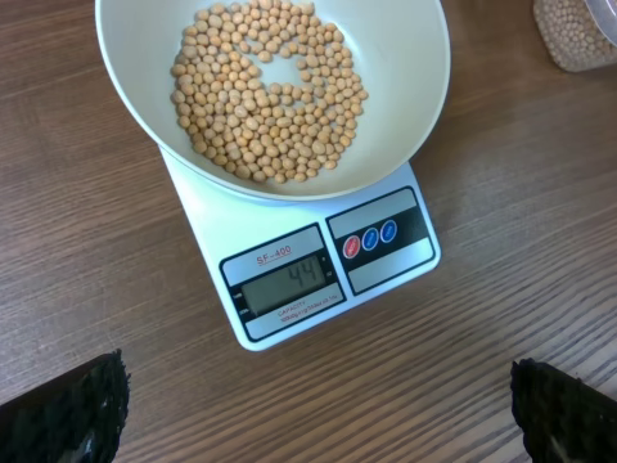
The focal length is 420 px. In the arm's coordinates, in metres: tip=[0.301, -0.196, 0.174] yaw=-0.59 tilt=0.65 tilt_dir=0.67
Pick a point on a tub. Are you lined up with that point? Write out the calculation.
Tub: pixel (586, 39)
Going straight down, the gripper lands at: (266, 328)
Gap right in the picture ≈ 0.236 m
Gap up in the picture ≈ 0.218 m
Picture right, in the arm's axes = (cos(yaw), sin(yaw)) = (cos(-0.59), sin(-0.59)) = (0.831, -0.556)
Picture up, in the arm's axes = (-sin(yaw), cos(yaw)) = (0.556, 0.831)
Move = gap right × picture right + gap up × picture up = 0.236 × (0.831, -0.556) + 0.218 × (0.556, 0.831) = (0.317, 0.050) m
Goal = tip + move = (0.301, -0.196) + (0.317, 0.050) = (0.618, -0.146) m
Length of the move = √(0.317² + 0.050²) = 0.321 m
Lined up (within 0.02 m)? 0.321 ≥ 0.02, so no
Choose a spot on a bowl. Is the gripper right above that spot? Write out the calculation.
Bowl: pixel (406, 90)
Going straight down, the gripper lands at: (266, 328)
Gap right in the picture ≈ 0.070 m
Gap up in the picture ≈ 0.137 m
Picture right, in the arm's axes = (cos(yaw), sin(yaw)) = (cos(-0.59), sin(-0.59)) = (0.831, -0.556)
Picture up, in the arm's axes = (-sin(yaw), cos(yaw)) = (0.556, 0.831)
Move = gap right × picture right + gap up × picture up = 0.070 × (0.831, -0.556) + 0.137 × (0.556, 0.831) = (0.134, 0.075) m
Goal = tip + move = (0.301, -0.196) + (0.134, 0.075) = (0.435, -0.121) m
Length of the move = √(0.134² + 0.075²) = 0.154 m
Lined up (within 0.02 m)? 0.154 ≥ 0.02, so no
